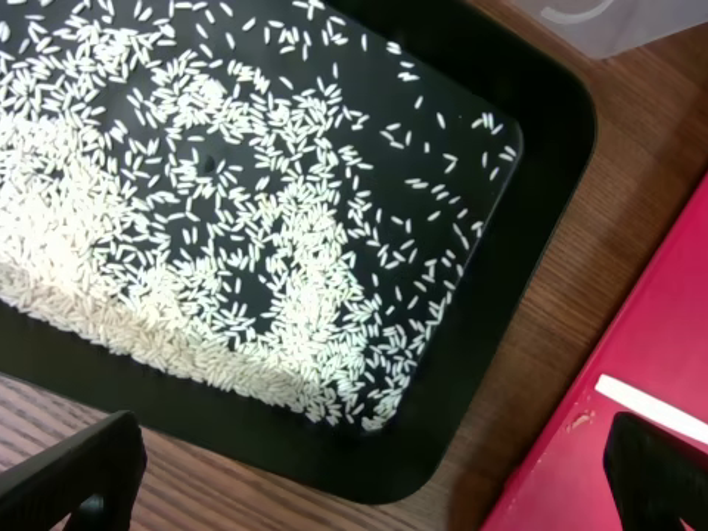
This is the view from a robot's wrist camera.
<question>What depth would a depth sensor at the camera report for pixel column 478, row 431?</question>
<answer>23.5 cm</answer>
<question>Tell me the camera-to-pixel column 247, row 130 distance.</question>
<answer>20.0 cm</answer>
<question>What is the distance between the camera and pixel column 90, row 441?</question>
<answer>8.1 cm</answer>
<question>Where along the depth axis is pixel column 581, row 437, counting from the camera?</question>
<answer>24.2 cm</answer>
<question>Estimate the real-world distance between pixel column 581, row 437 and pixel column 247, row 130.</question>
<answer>22.2 cm</answer>
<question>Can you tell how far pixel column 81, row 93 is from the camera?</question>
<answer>19.0 cm</answer>
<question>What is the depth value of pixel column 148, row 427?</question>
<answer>17.5 cm</answer>
